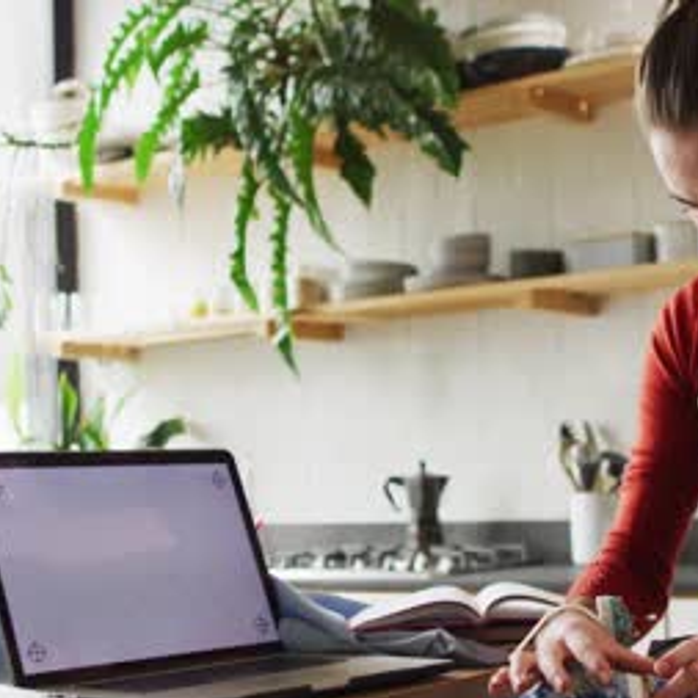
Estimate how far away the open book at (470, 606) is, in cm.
156.2
